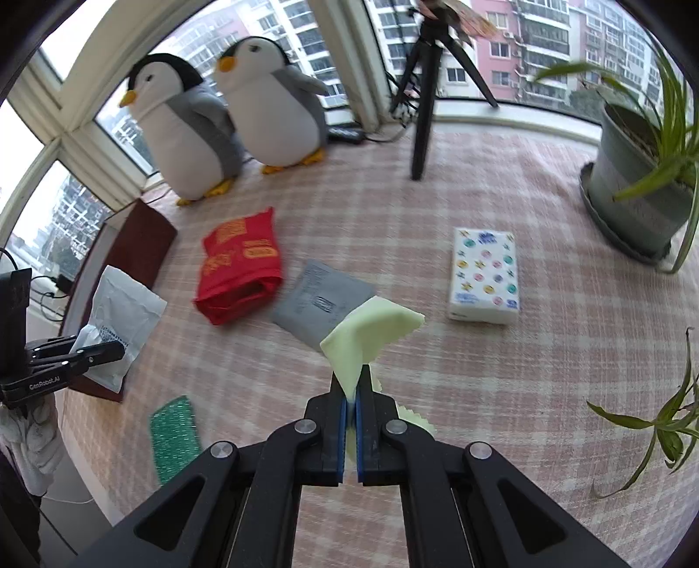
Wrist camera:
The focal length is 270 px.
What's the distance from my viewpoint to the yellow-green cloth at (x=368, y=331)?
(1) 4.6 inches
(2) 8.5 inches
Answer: 1
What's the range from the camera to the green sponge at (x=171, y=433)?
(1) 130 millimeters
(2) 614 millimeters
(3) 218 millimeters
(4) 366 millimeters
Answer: 3
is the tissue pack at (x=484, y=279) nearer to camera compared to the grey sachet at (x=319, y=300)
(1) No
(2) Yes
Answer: 2
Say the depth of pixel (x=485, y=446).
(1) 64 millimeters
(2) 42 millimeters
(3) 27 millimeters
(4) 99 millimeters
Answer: 1
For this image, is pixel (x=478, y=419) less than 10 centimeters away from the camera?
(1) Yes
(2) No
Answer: 2
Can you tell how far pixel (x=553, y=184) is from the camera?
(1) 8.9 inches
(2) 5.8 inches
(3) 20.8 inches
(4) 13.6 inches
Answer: 1
